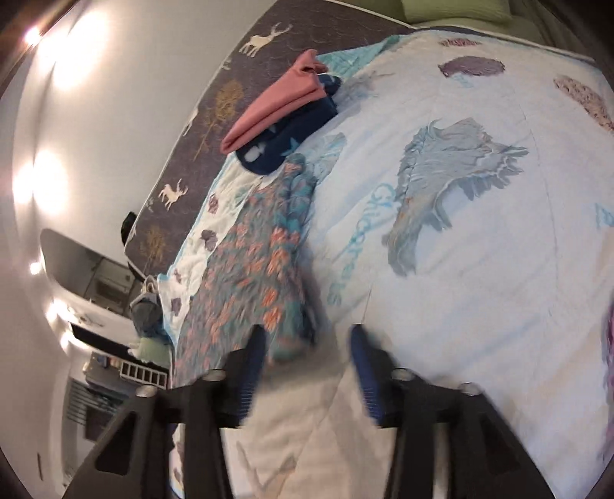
[request] Distance, point 172,202 to point 325,137?
A. 25.8 cm B. 120.2 cm C. 55.7 cm
[reply] B
[request] What's the camera's distance to point 253,375?
A. 12.8 cm B. 8.9 cm
[reply] B
[request] What distance separates point 289,67 from the camera?
A. 67.2 cm B. 213.4 cm C. 37.7 cm D. 119.7 cm
[reply] A
